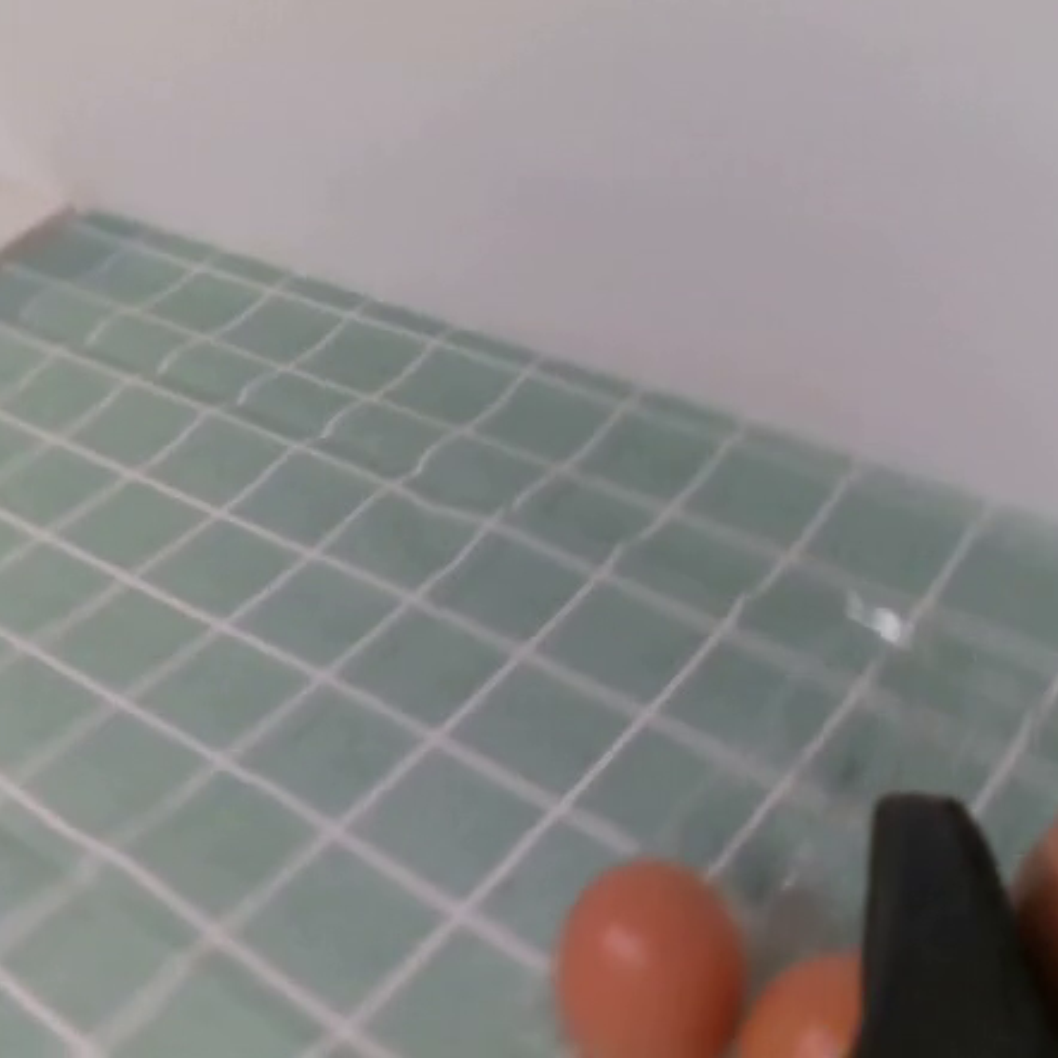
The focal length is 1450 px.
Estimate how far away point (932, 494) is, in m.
0.49
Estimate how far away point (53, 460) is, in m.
0.55
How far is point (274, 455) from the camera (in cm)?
53.5
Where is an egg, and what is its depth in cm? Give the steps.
Location: (652, 951)
Opposite edges: (556, 958), (743, 958)
Size in the image = 743 − 556 = 187 px
True size ≈ 4.0 cm
Depth = focal length × true size / size in the image = 1450 × 4.0 / 187 = 31.0 cm
